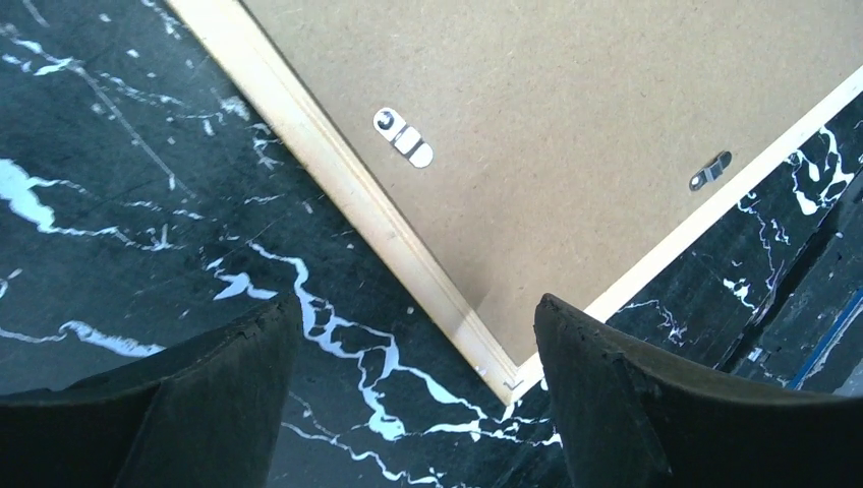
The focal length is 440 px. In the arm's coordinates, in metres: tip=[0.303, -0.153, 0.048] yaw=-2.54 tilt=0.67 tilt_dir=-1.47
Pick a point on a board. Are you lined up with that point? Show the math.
Board: at (573, 102)
Where the gripper would land if lowered straight down: (399, 281)
Offset right in the image ≈ 0.069 m
Offset up in the image ≈ 0.065 m
Image right, in the arm's axes = (cos(yaw), sin(yaw)) = (cos(-2.54), sin(-2.54)) = (-0.824, -0.566)
Image up, in the arm's axes = (-sin(yaw), cos(yaw)) = (0.566, -0.824)
Move = offset right × image right + offset up × image up = 0.069 × (-0.824, -0.566) + 0.065 × (0.566, -0.824) = (-0.020, -0.093) m
Goal = tip + move = (0.303, -0.153) + (-0.020, -0.093) = (0.283, -0.246) m
Length of the move = √((-0.020)² + (-0.093)²) = 0.095 m
Lined up (within 0.02 m)? 0.095 ≥ 0.02, so no
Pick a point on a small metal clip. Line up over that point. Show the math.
Small metal clip: at (711, 172)
Where the gripper would land if lowered straight down: (399, 281)
Offset right in the image ≈ 0.146 m
Offset up in the image ≈ 0.036 m
Image right, in the arm's axes = (cos(yaw), sin(yaw)) = (cos(-2.54), sin(-2.54)) = (-0.824, -0.566)
Image up, in the arm's axes = (-sin(yaw), cos(yaw)) = (0.566, -0.824)
Move = offset right × image right + offset up × image up = 0.146 × (-0.824, -0.566) + 0.036 × (0.566, -0.824) = (-0.100, -0.112) m
Goal = tip + move = (0.303, -0.153) + (-0.100, -0.112) = (0.203, -0.265) m
Length of the move = √((-0.100)² + (-0.112)²) = 0.150 m
Lined up to begin with (within 0.02 m)? 0.150 ≥ 0.02, so no
